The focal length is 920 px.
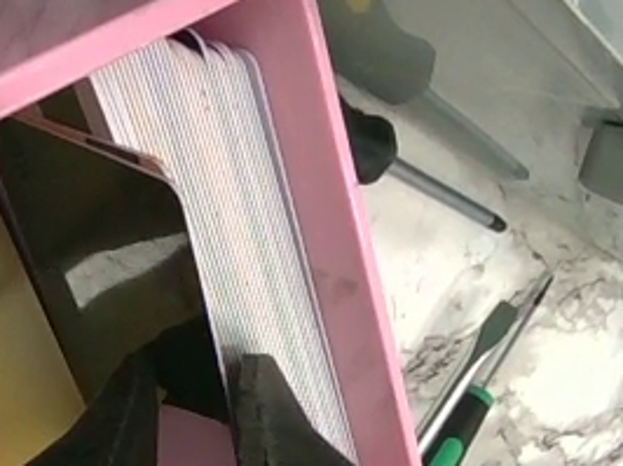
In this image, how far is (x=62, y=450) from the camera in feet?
0.329

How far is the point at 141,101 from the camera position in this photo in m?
0.118

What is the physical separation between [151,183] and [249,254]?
2.0 cm

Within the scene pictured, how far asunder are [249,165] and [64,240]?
39mm

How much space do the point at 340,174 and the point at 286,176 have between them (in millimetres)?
10

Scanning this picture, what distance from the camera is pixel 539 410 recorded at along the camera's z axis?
1.123 ft

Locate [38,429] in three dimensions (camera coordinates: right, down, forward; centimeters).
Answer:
(-5.4, 3.9, 17.8)

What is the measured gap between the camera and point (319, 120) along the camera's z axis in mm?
130

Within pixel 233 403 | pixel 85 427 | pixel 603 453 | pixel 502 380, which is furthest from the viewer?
pixel 603 453

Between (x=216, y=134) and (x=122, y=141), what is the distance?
1.5cm

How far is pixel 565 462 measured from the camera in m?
0.365

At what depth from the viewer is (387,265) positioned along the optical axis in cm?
26.3

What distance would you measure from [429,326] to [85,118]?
0.594 ft

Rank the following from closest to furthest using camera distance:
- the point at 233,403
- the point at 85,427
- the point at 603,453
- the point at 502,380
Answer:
the point at 85,427
the point at 233,403
the point at 502,380
the point at 603,453

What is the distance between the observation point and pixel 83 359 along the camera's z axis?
17.3cm

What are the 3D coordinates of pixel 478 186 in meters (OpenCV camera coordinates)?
(0.050, -0.014, 0.283)

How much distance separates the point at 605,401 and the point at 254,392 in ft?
0.938

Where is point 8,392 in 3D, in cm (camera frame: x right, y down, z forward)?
(-5.9, 3.1, 17.3)

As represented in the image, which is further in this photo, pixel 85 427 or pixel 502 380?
pixel 502 380

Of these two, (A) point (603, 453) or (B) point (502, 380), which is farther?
(A) point (603, 453)

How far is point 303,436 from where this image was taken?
106mm

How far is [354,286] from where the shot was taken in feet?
0.470
